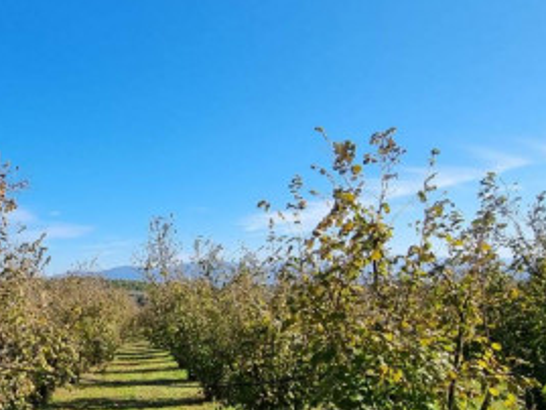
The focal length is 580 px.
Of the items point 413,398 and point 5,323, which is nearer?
point 413,398

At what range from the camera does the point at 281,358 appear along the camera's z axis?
1226cm

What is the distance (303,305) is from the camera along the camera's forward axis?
6.69 m

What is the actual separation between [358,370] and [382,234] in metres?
1.45

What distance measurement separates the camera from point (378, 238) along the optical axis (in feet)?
21.5

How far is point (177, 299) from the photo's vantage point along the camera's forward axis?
76.8 feet

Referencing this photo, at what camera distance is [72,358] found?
53.4ft

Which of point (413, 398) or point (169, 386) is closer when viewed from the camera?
point (413, 398)

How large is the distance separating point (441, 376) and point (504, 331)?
8605 millimetres

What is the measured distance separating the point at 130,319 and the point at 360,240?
41.0m

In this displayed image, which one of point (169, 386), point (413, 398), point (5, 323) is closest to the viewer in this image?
point (413, 398)

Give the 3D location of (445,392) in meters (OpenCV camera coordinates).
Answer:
(1.65, 1.94, 6.32)

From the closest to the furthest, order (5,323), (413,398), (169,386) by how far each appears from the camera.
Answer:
1. (413,398)
2. (5,323)
3. (169,386)

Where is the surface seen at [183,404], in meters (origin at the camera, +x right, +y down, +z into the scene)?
(-2.76, 6.17, 17.13)

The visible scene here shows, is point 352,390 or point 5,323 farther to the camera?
point 5,323

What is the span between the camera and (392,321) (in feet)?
21.5

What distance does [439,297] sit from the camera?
673 centimetres

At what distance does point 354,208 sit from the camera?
21.8 ft

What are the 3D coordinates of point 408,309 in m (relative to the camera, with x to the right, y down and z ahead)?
(1.35, 1.16, 6.63)

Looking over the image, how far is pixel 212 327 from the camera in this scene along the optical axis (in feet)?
50.2

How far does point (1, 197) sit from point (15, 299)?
224cm

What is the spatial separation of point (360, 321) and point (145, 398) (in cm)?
1383

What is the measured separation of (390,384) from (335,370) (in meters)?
0.56
